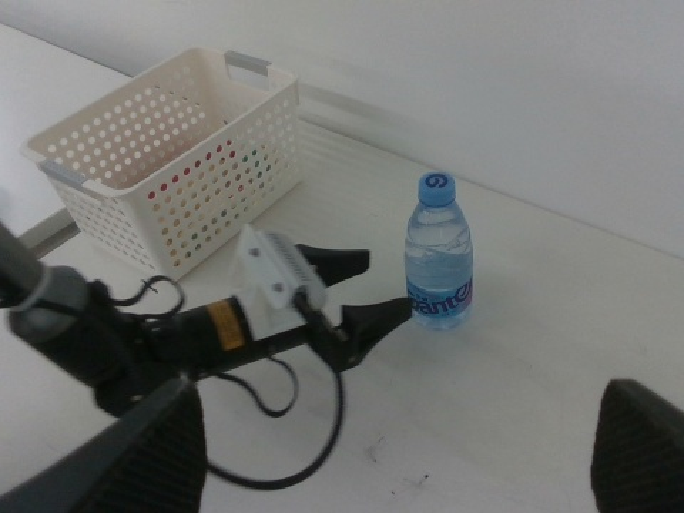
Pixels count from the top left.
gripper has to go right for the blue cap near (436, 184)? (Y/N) Y
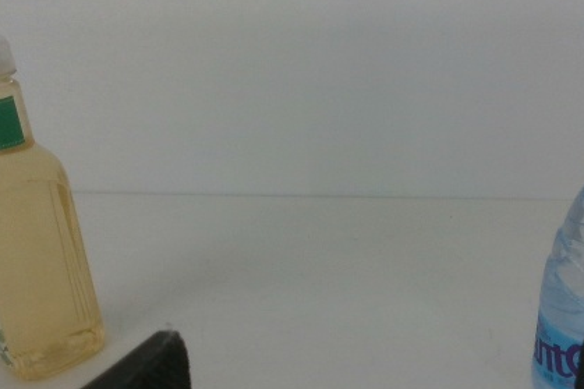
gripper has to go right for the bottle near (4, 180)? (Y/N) N
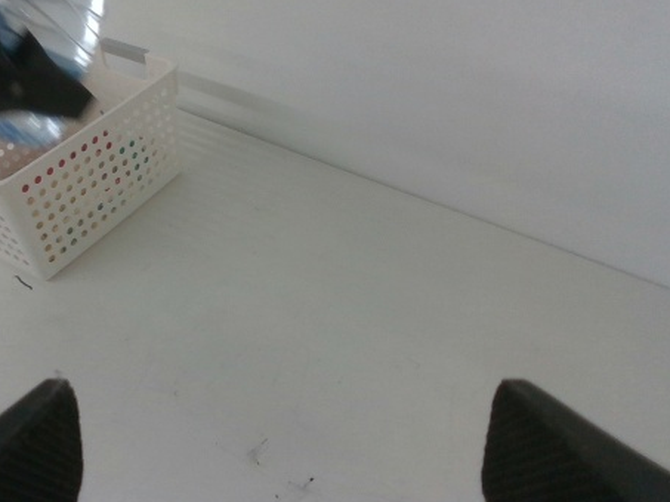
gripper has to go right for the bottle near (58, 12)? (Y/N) N
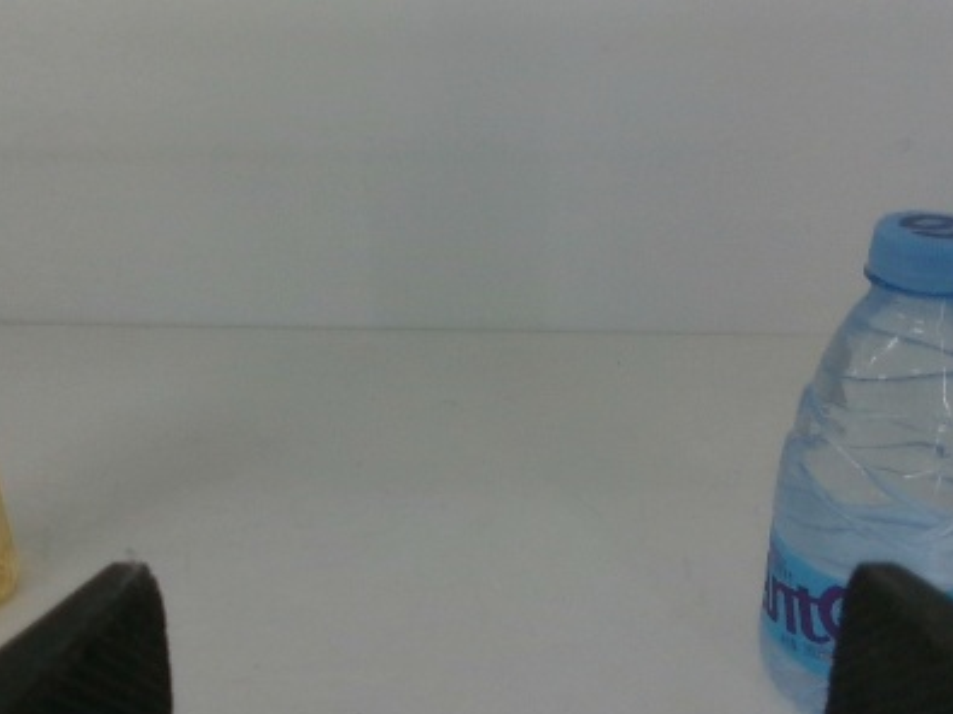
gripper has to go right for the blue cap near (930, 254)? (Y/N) Y
